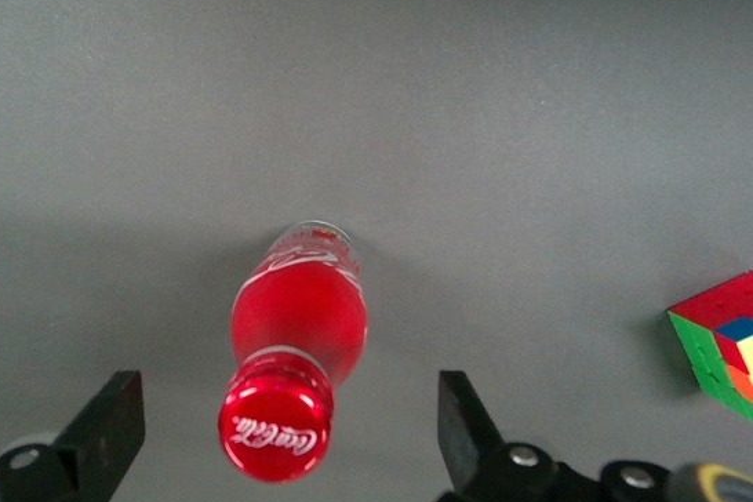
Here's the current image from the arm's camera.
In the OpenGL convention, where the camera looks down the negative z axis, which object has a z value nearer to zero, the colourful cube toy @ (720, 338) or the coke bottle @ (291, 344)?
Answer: the coke bottle
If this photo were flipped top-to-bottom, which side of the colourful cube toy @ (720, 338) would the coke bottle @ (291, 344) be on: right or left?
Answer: left
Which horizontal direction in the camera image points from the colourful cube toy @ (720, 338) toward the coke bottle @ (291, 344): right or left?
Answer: left
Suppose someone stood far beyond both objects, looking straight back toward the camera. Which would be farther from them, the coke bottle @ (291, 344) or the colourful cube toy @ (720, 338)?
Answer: the coke bottle
